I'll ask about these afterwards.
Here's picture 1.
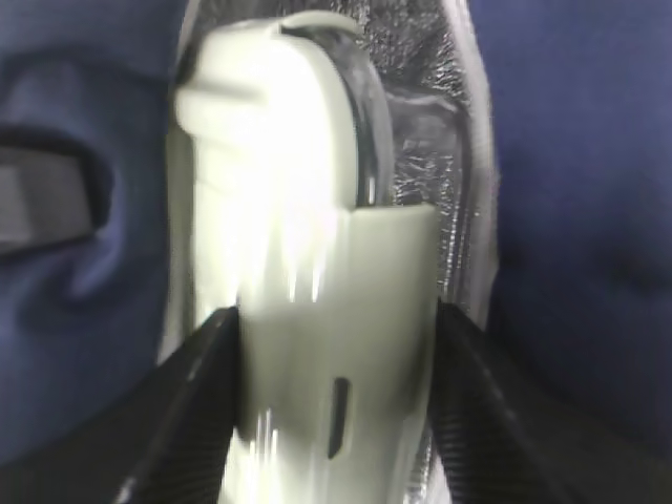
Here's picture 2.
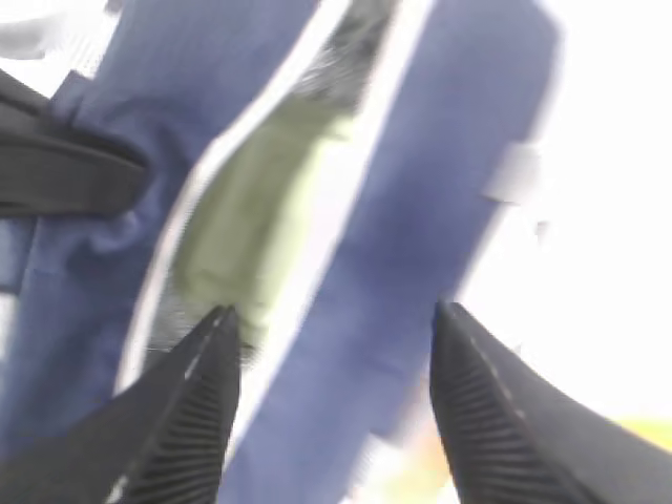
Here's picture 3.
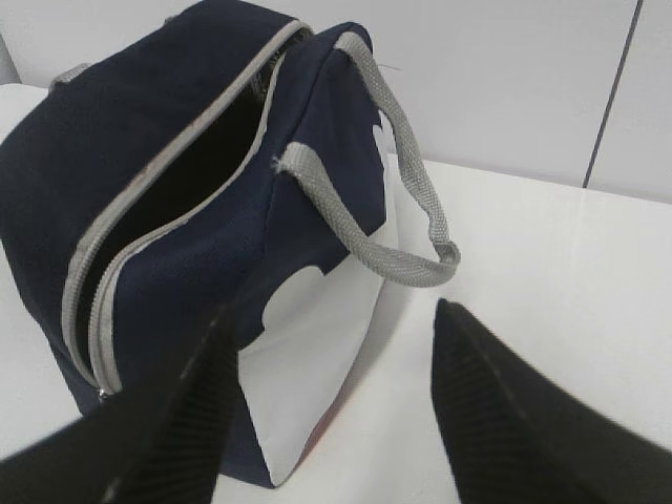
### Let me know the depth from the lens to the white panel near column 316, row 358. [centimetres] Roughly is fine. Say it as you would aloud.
twenty-eight centimetres

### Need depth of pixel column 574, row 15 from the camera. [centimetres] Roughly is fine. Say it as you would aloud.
forty-one centimetres

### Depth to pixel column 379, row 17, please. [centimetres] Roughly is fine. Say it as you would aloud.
forty-eight centimetres

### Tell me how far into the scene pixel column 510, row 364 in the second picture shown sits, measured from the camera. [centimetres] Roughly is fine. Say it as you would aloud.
nine centimetres

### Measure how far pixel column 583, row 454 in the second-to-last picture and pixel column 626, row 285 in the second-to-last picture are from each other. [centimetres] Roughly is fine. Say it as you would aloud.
twenty centimetres

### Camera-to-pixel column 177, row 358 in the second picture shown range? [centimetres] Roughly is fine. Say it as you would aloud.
nine centimetres

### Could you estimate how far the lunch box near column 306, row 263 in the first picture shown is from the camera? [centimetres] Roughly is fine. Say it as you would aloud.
nine centimetres

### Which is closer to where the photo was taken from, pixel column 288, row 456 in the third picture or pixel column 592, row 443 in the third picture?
pixel column 592, row 443 in the third picture

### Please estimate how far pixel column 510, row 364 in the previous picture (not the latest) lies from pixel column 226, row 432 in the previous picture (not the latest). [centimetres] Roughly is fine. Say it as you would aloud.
six centimetres

